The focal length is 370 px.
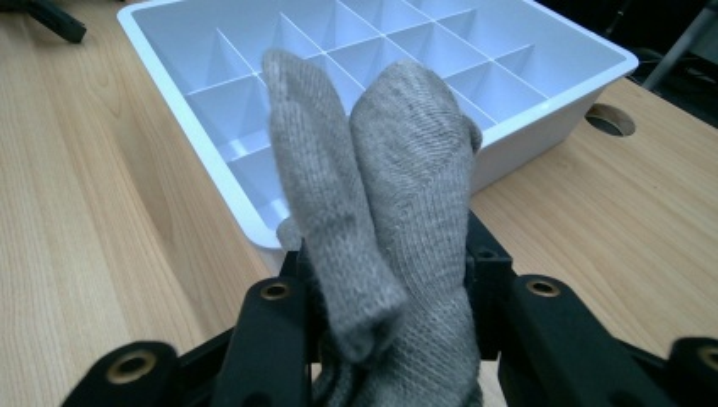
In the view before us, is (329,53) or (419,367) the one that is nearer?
(419,367)

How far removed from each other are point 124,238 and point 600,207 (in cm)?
34.8

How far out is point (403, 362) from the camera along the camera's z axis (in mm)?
68

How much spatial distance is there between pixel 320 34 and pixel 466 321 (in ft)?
1.15

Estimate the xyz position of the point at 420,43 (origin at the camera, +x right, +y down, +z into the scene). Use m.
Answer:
(0.059, -0.150, 0.344)

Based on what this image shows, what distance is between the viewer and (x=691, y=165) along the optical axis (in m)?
0.33

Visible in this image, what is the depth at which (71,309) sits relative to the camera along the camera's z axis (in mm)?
211

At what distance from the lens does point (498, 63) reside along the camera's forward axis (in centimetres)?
30.3

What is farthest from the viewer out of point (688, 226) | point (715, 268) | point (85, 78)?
point (85, 78)

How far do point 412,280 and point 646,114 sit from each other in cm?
42.1

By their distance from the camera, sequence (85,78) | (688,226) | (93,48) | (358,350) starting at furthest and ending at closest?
1. (93,48)
2. (85,78)
3. (688,226)
4. (358,350)

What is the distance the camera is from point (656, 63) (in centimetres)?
154.4

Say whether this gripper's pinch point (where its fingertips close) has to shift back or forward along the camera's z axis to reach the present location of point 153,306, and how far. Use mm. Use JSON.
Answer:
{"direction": "forward", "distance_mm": 104}

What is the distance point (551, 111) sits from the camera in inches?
8.96

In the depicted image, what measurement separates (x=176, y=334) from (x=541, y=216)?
0.26m

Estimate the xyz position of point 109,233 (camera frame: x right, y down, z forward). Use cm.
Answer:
(-16.6, 2.0, 24.3)

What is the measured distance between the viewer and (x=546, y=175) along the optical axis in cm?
30.5

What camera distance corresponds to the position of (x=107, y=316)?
0.21 m

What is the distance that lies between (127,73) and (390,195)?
0.38 meters

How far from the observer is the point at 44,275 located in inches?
8.77

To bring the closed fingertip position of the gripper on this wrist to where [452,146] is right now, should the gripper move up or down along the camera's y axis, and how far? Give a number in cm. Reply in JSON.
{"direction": "up", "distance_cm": 1.8}

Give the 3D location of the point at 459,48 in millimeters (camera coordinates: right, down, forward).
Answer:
(91, -138, 328)

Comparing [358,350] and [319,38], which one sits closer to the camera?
[358,350]

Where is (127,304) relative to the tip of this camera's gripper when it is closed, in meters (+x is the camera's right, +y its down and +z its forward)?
(-0.145, 0.053, 0.103)

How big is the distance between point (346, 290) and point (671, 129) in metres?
0.43

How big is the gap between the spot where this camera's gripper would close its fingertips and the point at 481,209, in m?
0.19
